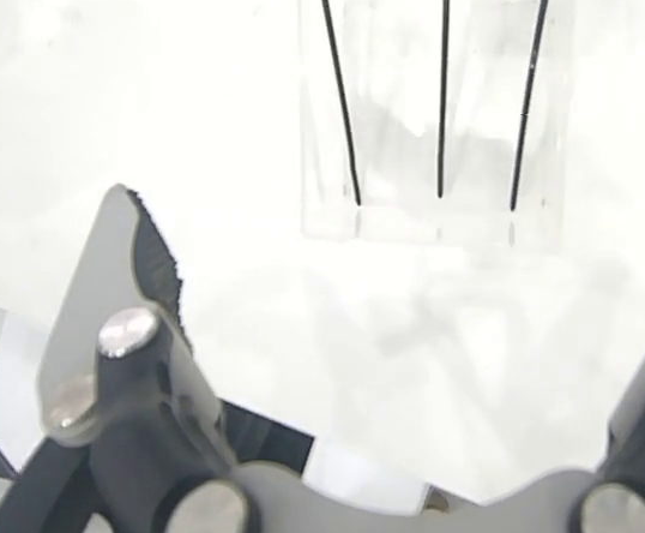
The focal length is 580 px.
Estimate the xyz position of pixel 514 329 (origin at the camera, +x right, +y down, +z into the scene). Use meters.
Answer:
(0.085, 0.026, 0.229)

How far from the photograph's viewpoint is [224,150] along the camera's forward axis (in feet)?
0.810

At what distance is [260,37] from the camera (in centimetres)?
22.5

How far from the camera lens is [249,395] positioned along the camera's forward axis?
284 mm

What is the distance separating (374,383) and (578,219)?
11.8 centimetres

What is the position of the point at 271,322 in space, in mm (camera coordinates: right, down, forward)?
(-18, 22, 267)

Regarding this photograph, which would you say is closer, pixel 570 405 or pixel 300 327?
pixel 570 405

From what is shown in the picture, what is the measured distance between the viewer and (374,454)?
0.890ft

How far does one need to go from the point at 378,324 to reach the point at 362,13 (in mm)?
134

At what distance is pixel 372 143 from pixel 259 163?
5.2 centimetres

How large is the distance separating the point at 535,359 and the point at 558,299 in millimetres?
29

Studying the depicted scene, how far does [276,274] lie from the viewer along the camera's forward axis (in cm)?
25.8

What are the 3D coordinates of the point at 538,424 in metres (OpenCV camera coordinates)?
(0.098, 0.068, 0.239)

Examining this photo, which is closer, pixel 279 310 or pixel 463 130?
pixel 463 130

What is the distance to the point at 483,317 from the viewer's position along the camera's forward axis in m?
0.232

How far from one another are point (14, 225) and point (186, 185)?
96mm

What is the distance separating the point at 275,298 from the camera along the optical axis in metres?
0.262

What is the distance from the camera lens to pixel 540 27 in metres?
0.155

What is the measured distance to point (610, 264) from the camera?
0.206m

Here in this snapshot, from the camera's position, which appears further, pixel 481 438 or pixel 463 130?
pixel 481 438

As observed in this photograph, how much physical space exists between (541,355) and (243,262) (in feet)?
0.454
